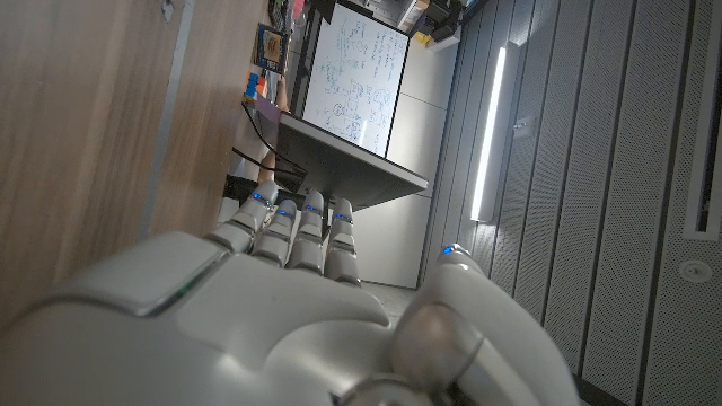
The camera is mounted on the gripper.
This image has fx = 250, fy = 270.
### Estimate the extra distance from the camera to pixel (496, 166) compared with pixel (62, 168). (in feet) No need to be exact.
Approximately 5 feet

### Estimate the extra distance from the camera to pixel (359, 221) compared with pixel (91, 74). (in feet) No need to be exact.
Approximately 7 feet

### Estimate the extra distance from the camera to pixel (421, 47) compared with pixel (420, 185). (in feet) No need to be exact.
Approximately 6 feet

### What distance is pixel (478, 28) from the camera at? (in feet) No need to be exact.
Approximately 8 feet

